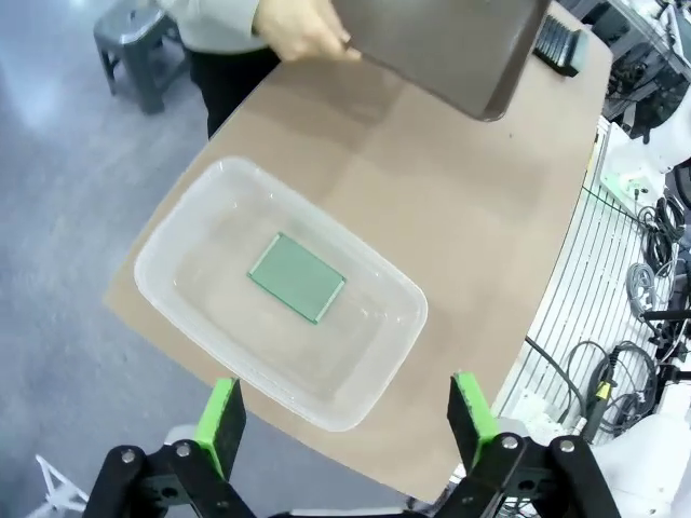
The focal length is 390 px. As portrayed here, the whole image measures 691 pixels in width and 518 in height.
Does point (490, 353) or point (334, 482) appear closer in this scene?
point (490, 353)

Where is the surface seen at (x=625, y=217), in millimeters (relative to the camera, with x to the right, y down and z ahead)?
(758, -124, 864)

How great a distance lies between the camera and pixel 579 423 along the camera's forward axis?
67.5 cm

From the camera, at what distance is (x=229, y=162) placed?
1.480ft

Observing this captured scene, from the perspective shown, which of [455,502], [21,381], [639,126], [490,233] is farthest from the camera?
[639,126]

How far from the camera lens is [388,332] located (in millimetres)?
551

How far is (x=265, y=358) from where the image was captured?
51.9 centimetres

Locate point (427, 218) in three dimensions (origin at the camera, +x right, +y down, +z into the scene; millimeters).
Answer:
(125, -70, 598)

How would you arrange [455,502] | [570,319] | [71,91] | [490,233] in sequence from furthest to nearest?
[71,91]
[570,319]
[490,233]
[455,502]

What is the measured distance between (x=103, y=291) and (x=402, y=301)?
128.1cm

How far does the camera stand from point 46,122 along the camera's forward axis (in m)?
1.331

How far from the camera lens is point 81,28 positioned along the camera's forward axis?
4.662 ft

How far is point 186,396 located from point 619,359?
1.393m

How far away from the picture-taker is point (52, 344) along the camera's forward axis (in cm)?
120.8

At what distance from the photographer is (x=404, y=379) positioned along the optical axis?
21.62 inches

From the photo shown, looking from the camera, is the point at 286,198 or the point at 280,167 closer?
the point at 286,198

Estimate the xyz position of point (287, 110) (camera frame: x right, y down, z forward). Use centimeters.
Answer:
(-9.5, -24.4, 58.6)

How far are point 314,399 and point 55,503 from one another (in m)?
1.559

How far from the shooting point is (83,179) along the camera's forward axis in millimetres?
1337

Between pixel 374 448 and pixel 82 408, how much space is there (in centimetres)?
129.9

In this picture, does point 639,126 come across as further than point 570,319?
Yes

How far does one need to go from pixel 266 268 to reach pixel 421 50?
1.173 feet

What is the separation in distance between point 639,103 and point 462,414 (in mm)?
2647
